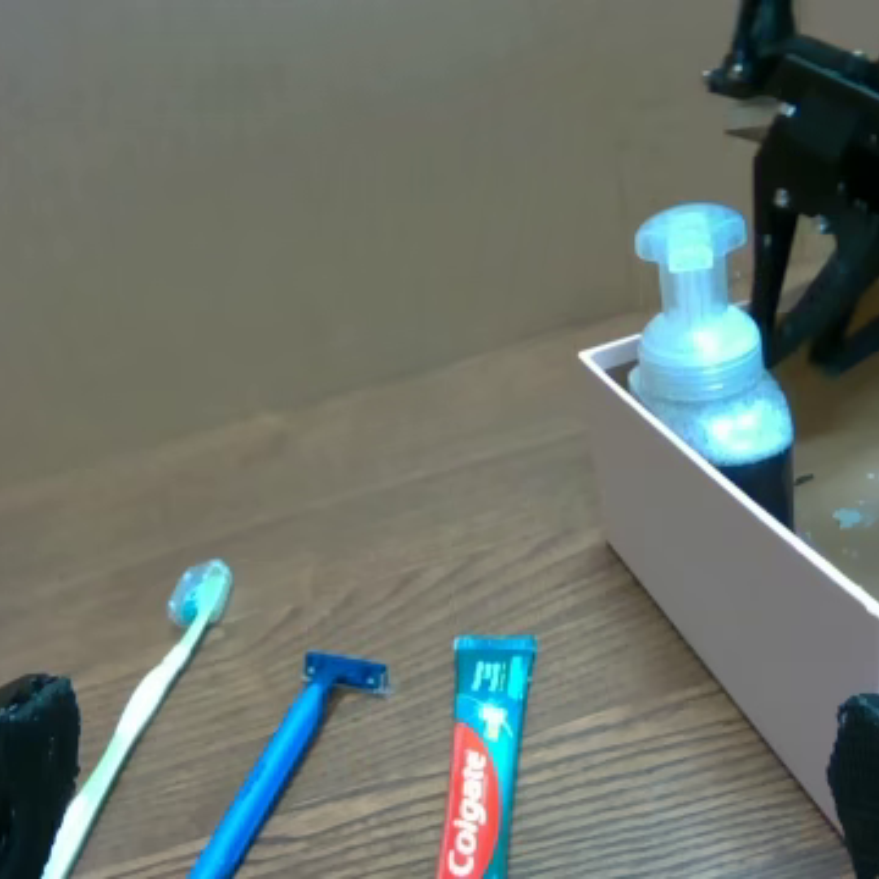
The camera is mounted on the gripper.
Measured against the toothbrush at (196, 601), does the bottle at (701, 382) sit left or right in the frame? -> right
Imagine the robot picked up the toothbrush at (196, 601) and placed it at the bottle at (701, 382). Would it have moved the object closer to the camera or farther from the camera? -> closer
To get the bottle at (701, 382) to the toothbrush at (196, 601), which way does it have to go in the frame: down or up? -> down
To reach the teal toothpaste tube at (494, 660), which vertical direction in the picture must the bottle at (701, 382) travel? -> down
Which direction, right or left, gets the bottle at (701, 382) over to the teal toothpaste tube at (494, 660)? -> left
